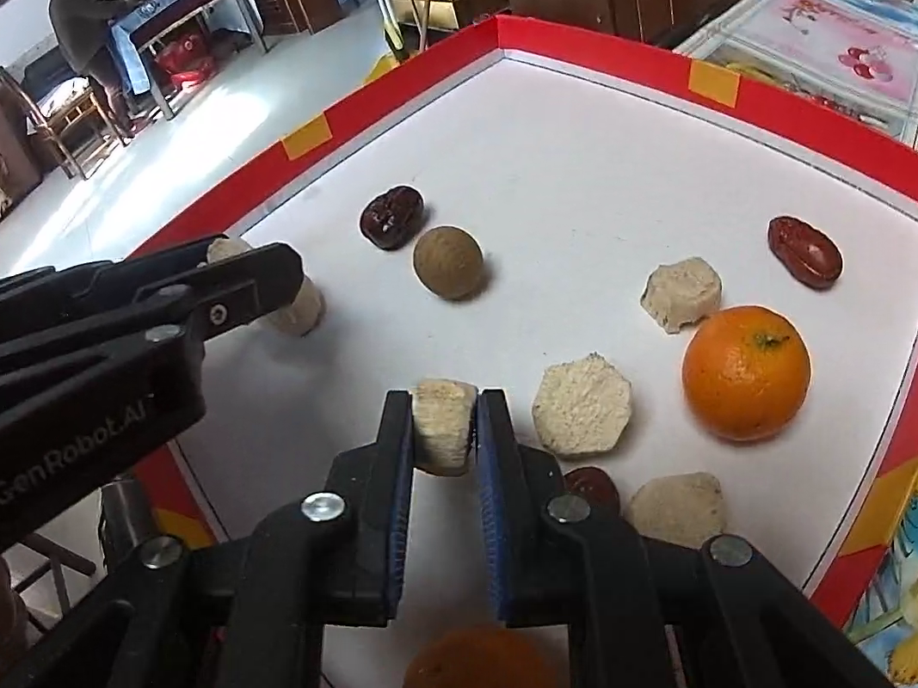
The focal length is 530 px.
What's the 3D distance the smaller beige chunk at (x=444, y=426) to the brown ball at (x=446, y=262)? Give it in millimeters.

65 mm

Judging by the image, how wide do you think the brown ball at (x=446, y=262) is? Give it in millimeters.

22 mm

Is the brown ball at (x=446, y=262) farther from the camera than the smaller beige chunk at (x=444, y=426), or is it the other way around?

the brown ball

